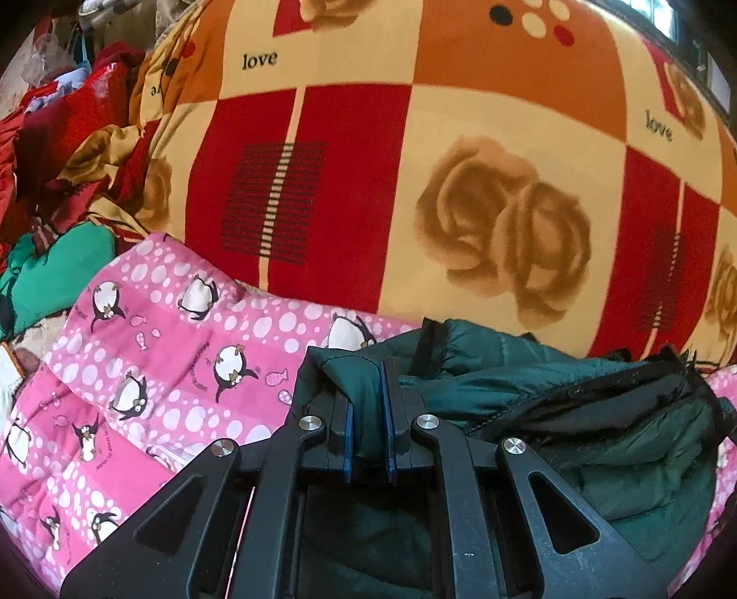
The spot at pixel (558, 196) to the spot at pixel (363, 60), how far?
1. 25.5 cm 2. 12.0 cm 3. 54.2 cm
1.
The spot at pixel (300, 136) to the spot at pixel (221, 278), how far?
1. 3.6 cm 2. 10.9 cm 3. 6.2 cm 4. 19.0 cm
4.
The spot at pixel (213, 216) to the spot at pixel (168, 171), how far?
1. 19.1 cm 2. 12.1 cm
2.
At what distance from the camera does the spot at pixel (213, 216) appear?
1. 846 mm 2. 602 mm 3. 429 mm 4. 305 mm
4.
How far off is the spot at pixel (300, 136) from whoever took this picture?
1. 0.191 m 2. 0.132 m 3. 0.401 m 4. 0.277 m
4.
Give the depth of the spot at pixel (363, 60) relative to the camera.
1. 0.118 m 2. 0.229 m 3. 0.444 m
2.
